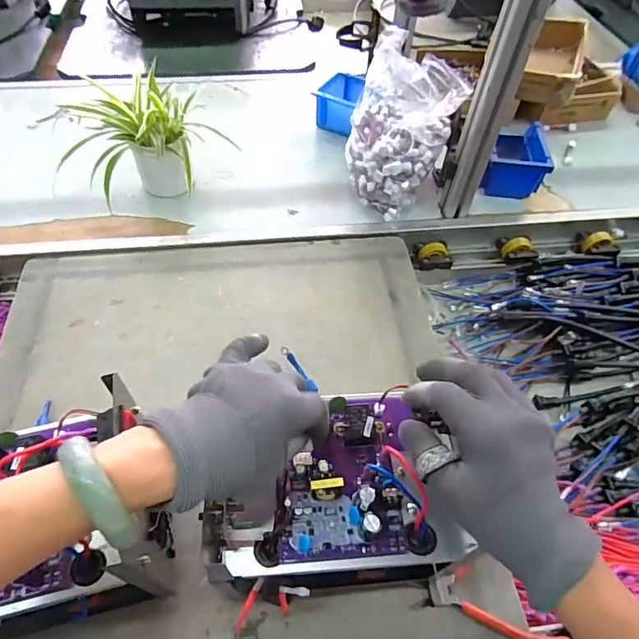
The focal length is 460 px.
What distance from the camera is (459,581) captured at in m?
0.455

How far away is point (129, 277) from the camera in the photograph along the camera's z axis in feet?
2.259

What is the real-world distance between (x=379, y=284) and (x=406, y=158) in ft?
0.650

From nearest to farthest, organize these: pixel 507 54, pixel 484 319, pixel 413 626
pixel 413 626
pixel 507 54
pixel 484 319

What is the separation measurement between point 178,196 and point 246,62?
515 millimetres

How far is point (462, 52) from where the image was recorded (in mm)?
1019

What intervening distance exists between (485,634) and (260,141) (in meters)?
0.845

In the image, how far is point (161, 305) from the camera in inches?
25.67

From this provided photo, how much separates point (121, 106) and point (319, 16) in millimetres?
799

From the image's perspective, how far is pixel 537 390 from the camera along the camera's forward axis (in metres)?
0.684

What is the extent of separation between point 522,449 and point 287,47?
1.164 m

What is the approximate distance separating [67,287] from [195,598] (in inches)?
18.71

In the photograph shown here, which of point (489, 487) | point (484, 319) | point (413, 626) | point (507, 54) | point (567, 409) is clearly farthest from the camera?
point (484, 319)

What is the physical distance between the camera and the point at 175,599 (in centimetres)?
43.7

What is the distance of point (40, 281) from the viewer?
0.677 meters

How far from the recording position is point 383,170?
0.708 metres

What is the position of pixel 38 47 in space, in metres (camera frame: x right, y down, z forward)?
(-0.670, -0.645, 1.082)

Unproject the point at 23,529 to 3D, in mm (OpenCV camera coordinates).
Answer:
(-156, 110, 233)

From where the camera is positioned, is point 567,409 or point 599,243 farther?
point 599,243

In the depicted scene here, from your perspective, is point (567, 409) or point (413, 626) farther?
point (567, 409)

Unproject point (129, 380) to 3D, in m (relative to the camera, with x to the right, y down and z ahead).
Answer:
(-0.239, 0.077, 0.564)

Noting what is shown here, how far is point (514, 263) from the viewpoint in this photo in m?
0.784
